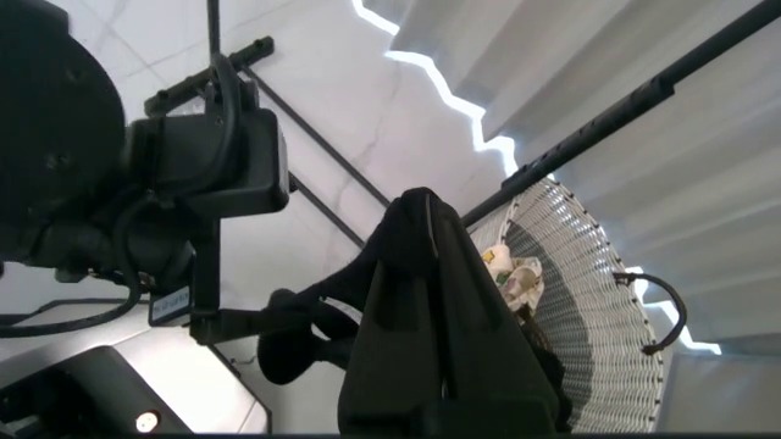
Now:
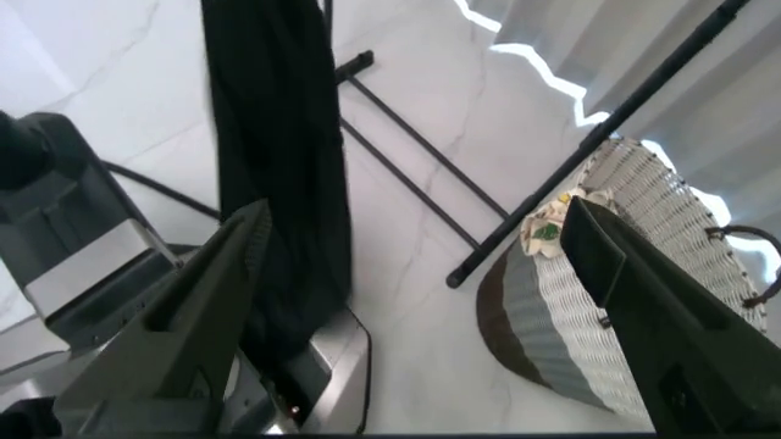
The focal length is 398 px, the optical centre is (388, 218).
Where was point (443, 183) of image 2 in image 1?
[353, 199]
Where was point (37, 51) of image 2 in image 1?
out of view
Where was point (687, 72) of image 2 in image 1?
[594, 95]
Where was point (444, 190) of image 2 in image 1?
[355, 207]
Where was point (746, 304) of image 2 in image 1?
[645, 350]
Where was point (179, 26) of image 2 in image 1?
out of view
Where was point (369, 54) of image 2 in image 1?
[268, 41]
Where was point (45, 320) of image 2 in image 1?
out of view
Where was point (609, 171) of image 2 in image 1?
[526, 206]
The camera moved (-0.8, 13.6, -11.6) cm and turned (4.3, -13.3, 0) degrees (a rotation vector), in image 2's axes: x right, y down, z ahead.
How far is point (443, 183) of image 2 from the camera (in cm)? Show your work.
Match in image 1: (353, 199)
Lens distortion: small
With the camera's turn undone = (353, 199) rotated by (-4.3, 13.3, 0) degrees = (446, 229)
Shift in y = 229 - 183 = 46 px
Pixels from centre = 229 - 218 = 11 px
Depth = (focal length * move down - pixels from centre * move ahead) / shift = (398 * 13.6 - 11 * (-11.6)) / 46 = (5412.8 - (-127.6)) / 46 = 5540.4 / 46 = 120.4 cm
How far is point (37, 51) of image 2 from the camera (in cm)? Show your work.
Match in image 1: out of view, so can't triangulate
Estimated depth ~ 113.0 cm
